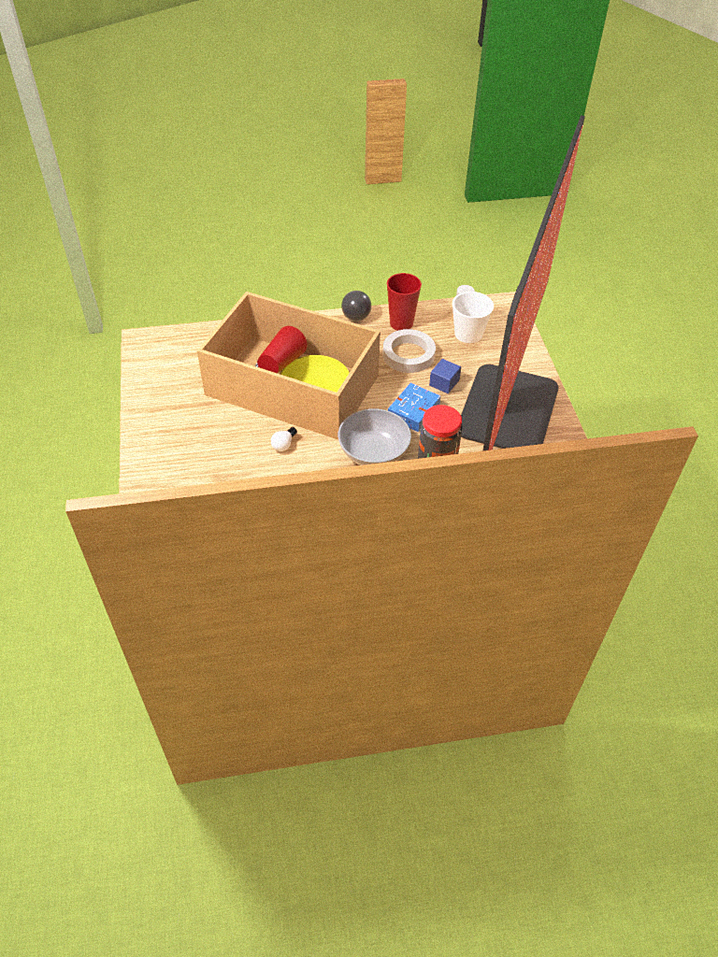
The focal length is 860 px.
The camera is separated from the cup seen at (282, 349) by 1.7 meters.
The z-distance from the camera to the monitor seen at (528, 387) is 1.8 meters.
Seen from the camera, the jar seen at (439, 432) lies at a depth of 1.5 meters.
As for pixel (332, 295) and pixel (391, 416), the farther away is pixel (332, 295).
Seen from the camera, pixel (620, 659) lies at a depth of 2.2 meters.
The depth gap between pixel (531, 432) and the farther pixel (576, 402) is 1.1 meters.
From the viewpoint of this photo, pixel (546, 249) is 1.5 meters away.
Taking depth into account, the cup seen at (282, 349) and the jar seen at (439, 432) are 0.4 meters apart.
